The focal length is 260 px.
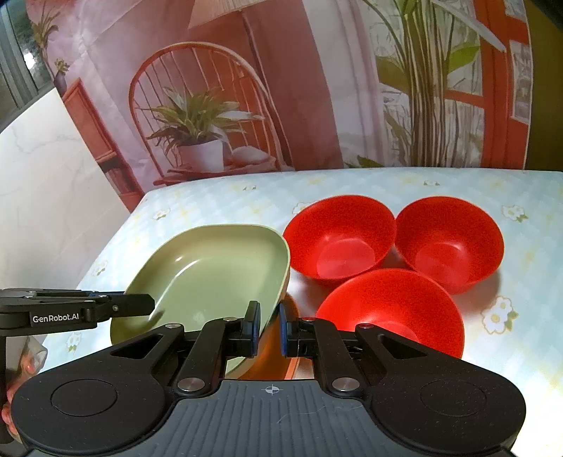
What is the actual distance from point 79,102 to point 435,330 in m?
1.008

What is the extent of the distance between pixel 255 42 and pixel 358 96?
210 millimetres

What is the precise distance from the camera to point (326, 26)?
1.019 feet

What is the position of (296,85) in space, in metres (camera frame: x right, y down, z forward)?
(0.050, -0.296, 0.417)

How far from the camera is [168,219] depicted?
19.42 inches

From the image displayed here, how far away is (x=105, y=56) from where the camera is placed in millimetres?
448

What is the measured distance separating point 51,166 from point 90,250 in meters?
0.438

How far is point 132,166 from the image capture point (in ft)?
2.473

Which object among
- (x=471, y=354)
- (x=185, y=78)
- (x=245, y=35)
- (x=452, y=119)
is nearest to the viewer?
(x=471, y=354)

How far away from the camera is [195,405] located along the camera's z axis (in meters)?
0.049

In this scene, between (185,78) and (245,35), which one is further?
(185,78)

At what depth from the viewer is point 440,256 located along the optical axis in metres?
0.244

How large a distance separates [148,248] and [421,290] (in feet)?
1.404

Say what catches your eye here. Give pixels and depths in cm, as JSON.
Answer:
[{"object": "printed backdrop", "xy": [210, 105], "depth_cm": 50.4}]

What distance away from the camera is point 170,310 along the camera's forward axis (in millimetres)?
195

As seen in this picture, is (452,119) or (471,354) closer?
(471,354)

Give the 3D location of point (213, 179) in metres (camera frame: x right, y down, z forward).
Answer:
(-0.125, -0.149, 0.568)

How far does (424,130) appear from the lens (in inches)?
14.98
